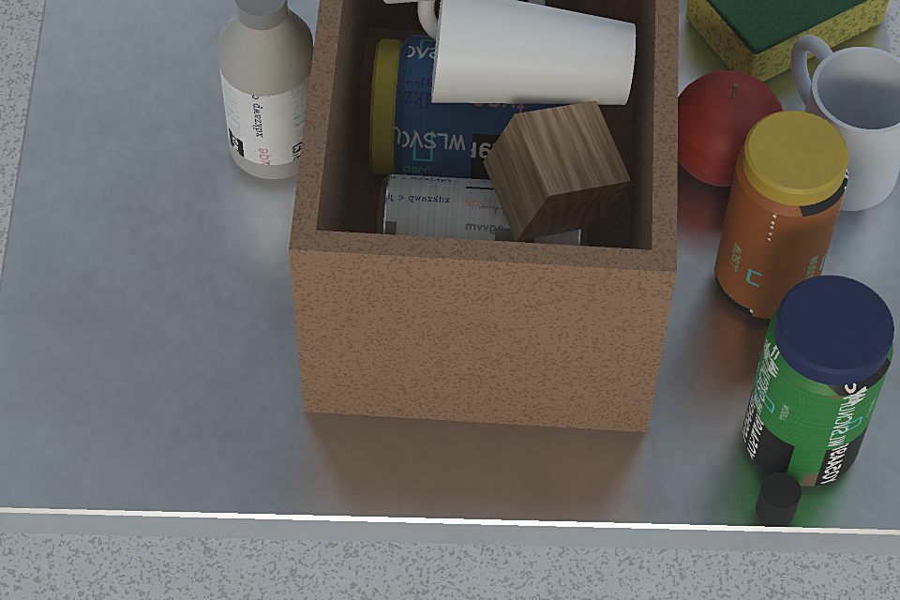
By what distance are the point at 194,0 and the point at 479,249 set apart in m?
0.397

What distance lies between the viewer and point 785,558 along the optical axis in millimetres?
1992

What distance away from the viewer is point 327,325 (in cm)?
117.3

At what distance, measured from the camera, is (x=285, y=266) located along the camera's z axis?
130.9 centimetres

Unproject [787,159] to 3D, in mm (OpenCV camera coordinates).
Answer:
(187, -77, 1192)

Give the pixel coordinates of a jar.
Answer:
(818, 379)

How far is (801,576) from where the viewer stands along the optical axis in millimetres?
1983

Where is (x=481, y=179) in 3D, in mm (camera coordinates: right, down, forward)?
(19, -71, 1276)

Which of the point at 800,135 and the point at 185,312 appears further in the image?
the point at 185,312

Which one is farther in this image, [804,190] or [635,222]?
[635,222]

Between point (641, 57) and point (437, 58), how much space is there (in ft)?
0.438

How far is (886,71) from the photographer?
4.300 feet

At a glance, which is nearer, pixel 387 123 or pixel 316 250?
pixel 316 250

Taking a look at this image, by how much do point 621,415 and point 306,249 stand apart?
23.2cm

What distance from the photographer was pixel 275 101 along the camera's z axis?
50.31 inches

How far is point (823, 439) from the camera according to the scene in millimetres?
1179

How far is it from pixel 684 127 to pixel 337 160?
0.730ft

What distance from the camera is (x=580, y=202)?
3.954ft
